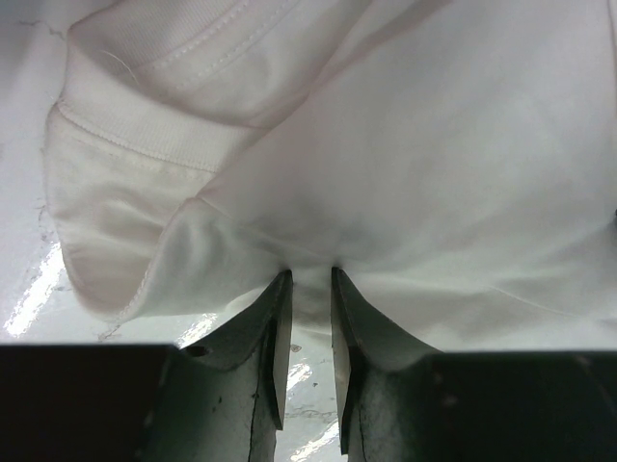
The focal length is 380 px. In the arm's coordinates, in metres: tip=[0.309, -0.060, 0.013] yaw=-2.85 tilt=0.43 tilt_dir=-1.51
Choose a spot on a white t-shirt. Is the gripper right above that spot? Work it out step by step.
White t-shirt: pixel (420, 146)
Where the gripper would land: (309, 275)
Error right in the picture ≈ 0.037 m
Error up in the picture ≈ 0.054 m
Picture right, in the arm's axes = (cos(yaw), sin(yaw)) = (cos(-2.85), sin(-2.85)) = (-0.958, -0.287)
Picture up, in the arm's axes = (-sin(yaw), cos(yaw)) = (0.287, -0.958)
Move = error right × picture right + error up × picture up = 0.037 × (-0.958, -0.287) + 0.054 × (0.287, -0.958) = (-0.020, -0.062) m
Target = tip + move = (0.309, -0.060) + (-0.020, -0.062) = (0.289, -0.122) m
Length of the move = √((-0.020)² + (-0.062)²) = 0.065 m
Lined up (within 0.02 m)? 0.065 ≥ 0.02, so no
